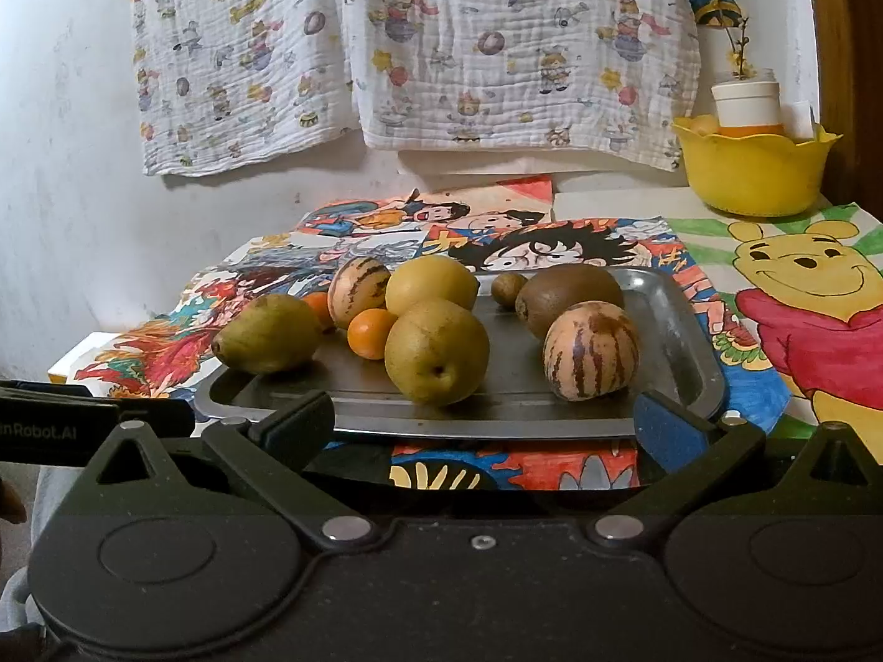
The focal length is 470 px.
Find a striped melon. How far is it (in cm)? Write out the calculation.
Pixel: (357, 282)
Edge pixels: (328, 310), (387, 269)
Span in pixels = sqrt((387 - 328)^2 + (310 - 269)^2) = 72 px
Real span ≈ 5.2 cm
Depth = focal length * real span / span in pixels = 470 * 5.2 / 72 = 33.9 cm
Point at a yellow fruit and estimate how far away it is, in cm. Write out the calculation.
Pixel: (429, 282)
Edge pixels: (386, 288), (476, 280)
Span in pixels = sqrt((476 - 386)^2 + (288 - 280)^2) = 90 px
Real span ≈ 6.1 cm
Depth = focal length * real span / span in pixels = 470 * 6.1 / 90 = 31.9 cm
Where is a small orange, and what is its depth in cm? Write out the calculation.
Pixel: (370, 332)
Edge pixels: (361, 357), (376, 308)
Span in pixels = sqrt((376 - 361)^2 + (357 - 308)^2) = 51 px
Real span ≈ 3.3 cm
Depth = focal length * real span / span in pixels = 470 * 3.3 / 51 = 30.4 cm
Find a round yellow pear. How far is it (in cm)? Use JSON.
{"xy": [436, 351], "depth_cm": 21.0}
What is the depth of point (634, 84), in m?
0.542
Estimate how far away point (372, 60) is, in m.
0.549
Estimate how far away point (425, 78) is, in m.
0.578
